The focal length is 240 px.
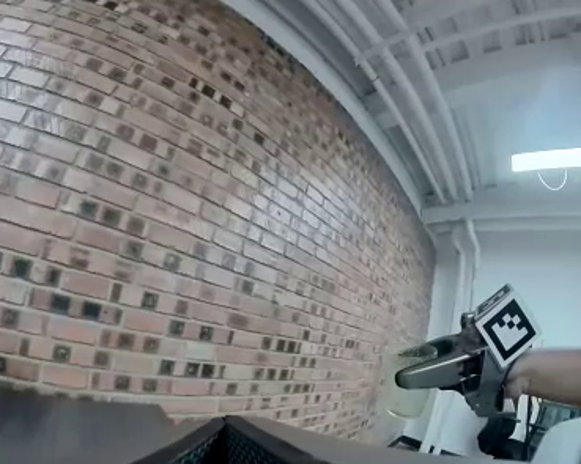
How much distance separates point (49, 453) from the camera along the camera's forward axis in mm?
139

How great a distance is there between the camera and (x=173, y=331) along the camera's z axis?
0.561m

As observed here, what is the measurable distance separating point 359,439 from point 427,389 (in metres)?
1.740

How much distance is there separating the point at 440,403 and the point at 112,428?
293.7 centimetres

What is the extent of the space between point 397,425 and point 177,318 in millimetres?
2745

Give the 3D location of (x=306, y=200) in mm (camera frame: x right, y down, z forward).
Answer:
(68, -136, 1065)

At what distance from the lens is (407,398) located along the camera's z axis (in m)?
0.254

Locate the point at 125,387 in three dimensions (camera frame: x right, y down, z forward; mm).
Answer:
(-420, 394, 425)

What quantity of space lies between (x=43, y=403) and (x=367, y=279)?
1.546 meters

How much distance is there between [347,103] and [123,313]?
64.93 inches

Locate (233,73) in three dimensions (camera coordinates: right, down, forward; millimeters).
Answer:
(-188, -634, 879)

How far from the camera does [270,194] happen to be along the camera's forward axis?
0.909 meters

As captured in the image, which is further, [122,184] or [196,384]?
[196,384]

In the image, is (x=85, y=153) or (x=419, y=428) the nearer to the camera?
(x=85, y=153)

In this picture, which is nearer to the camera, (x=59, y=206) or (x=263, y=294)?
(x=59, y=206)

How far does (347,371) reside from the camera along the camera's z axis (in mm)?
1207

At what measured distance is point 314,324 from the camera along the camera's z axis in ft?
3.330

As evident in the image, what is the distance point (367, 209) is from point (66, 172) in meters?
1.464

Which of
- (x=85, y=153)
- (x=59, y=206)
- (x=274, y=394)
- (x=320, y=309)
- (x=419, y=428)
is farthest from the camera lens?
(x=419, y=428)

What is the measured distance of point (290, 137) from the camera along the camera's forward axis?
1051mm

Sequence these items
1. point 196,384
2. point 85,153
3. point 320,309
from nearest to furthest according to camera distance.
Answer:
point 85,153 < point 196,384 < point 320,309

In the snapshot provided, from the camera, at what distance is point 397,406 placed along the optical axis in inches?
10.08

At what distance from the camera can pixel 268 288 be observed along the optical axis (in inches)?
33.12
